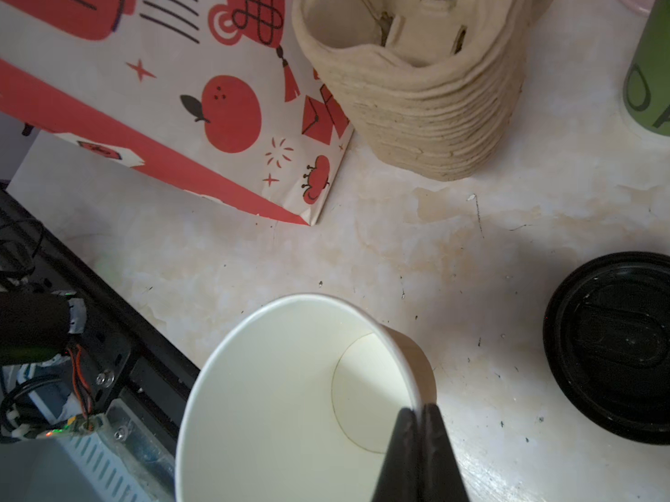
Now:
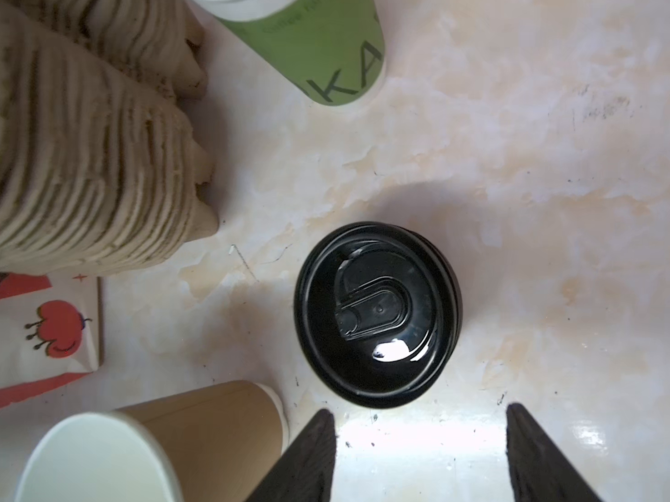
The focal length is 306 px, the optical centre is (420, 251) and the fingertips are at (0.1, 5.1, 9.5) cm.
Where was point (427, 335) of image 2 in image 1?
[666, 391]
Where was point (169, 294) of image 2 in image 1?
[397, 202]
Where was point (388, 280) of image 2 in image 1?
[654, 322]
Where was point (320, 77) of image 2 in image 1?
out of view
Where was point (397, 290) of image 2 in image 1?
[661, 336]
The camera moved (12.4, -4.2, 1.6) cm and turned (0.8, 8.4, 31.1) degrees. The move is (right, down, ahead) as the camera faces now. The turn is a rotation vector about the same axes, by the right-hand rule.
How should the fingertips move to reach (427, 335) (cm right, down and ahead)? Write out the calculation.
Match in image 1: (666, 391)
Lens distortion: small
Without the rotation = (666, 391) rotated by (-0.8, -8.4, -31.1) degrees = (634, 259)
Disparity in x = 634 - 427 = 207 px
Pixels from centre = 634 - 420 = 214 px
Depth = (focal length * move right - pixels from centre * move ahead) / disparity = (306 * 12.4 - 214 * 1.6) / 207 = (3794.4 - 342.4) / 207 = 3452 / 207 = 16.7 cm
Right of the camera ~ 0.4 cm
Down from the camera ~ 4.3 cm
Offset = (right, down, depth) - fingertips = (0.4, 4.3, 16.7) - (0.1, 5.1, 9.5) = (0.3, -0.8, 7.2) cm
Is that point where the fingertips would close? no
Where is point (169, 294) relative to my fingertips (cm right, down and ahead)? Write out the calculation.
Match in image 1: (397, 202)
Lens distortion: small
Without the rotation = (397, 202) rotated by (-0.8, -8.4, -31.1) degrees = (332, 236)
Disparity in x = 332 - 169 = 163 px
Pixels from centre = 332 - 420 = -88 px
Depth = (focal length * move right - pixels from centre * move ahead) / disparity = (306 * 12.4 - (-88) * 1.6) / 163 = (3794.4 - (-140.8)) / 163 = 3935.2 / 163 = 24.1 cm
Right of the camera ~ -19.8 cm
Down from the camera ~ 3.2 cm
Offset = (right, down, depth) - fingertips = (-19.8, 3.2, 24.1) - (0.1, 5.1, 9.5) = (-19.9, -1.9, 14.6) cm
Is that point where the fingertips would close? no
